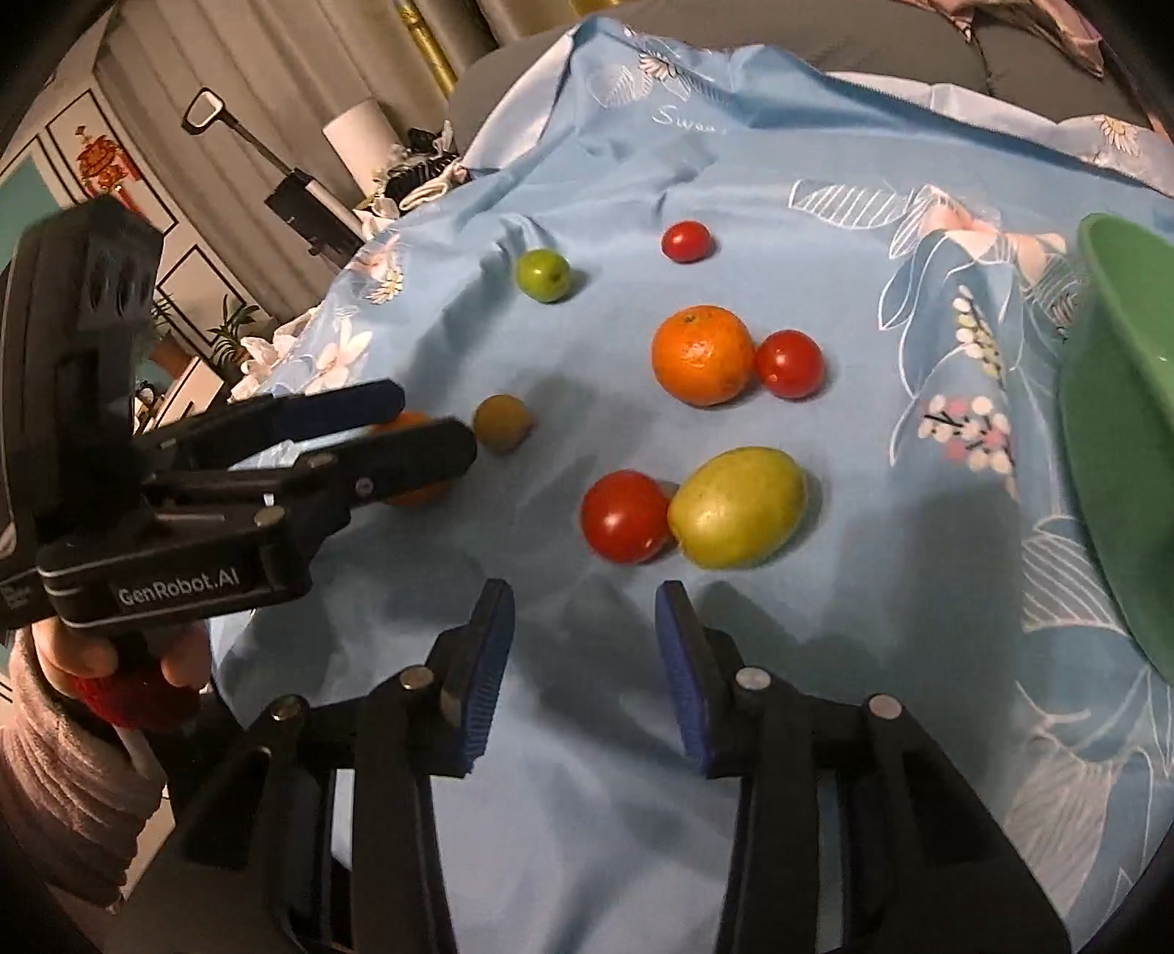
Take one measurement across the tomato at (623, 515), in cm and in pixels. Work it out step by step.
True size ~ 3.0 cm
Edge pixels: (622, 470), (626, 563)
Size in the image = sqrt((626 - 622)**2 + (563 - 470)**2) = 93 px
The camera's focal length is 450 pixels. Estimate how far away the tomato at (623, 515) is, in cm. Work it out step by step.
Distance = focal length * true size / size in the image = 450 * 3.0 / 93 = 14.5 cm
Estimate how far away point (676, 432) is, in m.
0.18
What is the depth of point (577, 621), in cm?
14.6
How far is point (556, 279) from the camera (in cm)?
24.9
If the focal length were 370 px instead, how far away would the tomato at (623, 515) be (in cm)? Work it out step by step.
Distance = focal length * true size / size in the image = 370 * 3.0 / 93 = 11.9 cm
